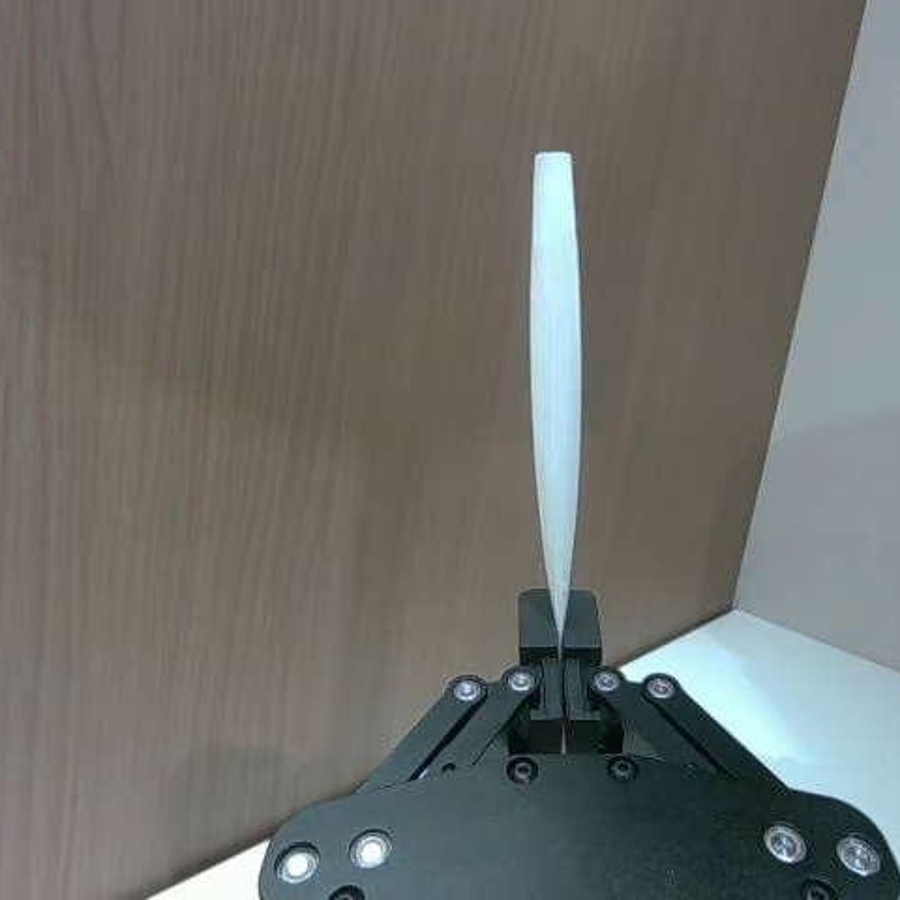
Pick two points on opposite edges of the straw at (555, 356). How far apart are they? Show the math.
Actual size ≈ 11.0 cm
Opposite edges: (555, 152), (555, 629)
Size in the image = 629 - 152 = 477 px
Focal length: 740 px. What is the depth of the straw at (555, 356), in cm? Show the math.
Distance from the camera = focal length × actual size / size in the image = 740 × 11.0 / 477 = 17.1 cm
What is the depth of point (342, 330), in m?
0.371
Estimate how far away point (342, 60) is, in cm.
33.6
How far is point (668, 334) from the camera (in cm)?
60.6
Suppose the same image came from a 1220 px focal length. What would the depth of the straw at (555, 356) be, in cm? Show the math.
Distance from the camera = focal length × actual size / size in the image = 1220 × 11.0 / 477 = 28.1 cm
